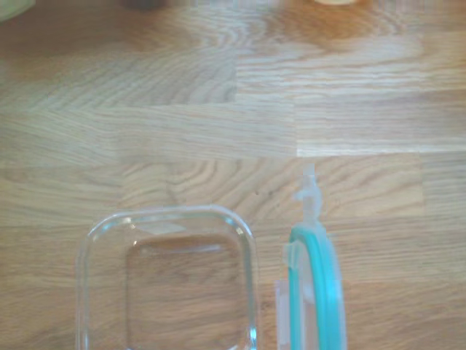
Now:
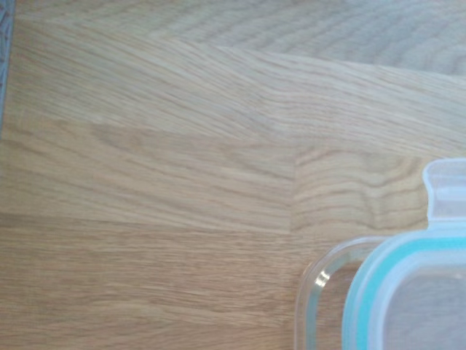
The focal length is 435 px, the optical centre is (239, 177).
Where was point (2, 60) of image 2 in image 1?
out of view
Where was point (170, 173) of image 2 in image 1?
[43, 192]
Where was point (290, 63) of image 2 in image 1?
[115, 113]
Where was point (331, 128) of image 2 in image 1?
[145, 150]
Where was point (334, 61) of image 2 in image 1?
[144, 107]
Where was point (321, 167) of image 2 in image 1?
[139, 176]
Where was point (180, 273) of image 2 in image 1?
[52, 255]
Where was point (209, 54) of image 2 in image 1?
[64, 116]
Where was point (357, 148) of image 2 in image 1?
[163, 160]
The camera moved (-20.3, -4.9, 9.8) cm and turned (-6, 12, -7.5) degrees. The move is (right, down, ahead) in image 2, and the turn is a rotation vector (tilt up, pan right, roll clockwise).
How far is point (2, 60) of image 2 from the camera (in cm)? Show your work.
Match in image 1: out of view, so can't triangulate
Depth by eye ≈ 22.4 cm
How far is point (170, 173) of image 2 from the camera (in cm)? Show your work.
Match in image 1: (43, 192)
Lens distortion: small
With the camera's turn undone = (43, 192) rotated by (6, -12, 7.5) degrees = (-78, 110)
Disparity in x = -78 - 170 = -248 px
Pixels from centre = -78 - 239 = -317 px
Depth = (focal length * move right - pixels from centre * move ahead) / disparity = (435 * (-20.3) - (-317) * 9.8) / (-248) = (-8830.5 - (-3106.6)) / (-248) = -5723.9 / (-248) = 23.1 cm
